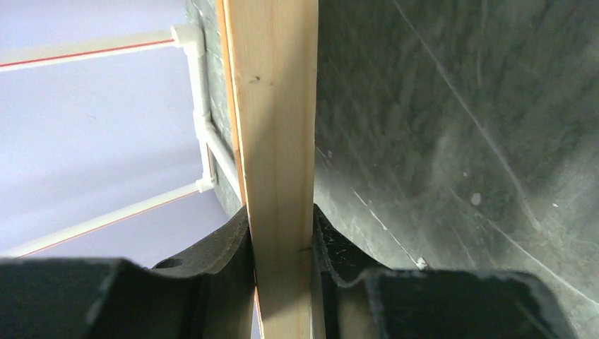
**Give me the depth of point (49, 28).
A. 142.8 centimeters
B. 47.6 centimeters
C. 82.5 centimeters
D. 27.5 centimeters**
B

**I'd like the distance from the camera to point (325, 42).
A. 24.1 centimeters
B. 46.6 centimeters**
A

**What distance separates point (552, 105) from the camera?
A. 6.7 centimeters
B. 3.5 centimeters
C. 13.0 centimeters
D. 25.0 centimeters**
C

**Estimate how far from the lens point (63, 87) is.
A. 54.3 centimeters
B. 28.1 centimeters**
A

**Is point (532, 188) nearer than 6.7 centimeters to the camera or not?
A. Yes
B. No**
B

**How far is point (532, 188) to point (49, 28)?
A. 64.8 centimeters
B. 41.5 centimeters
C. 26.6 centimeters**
A

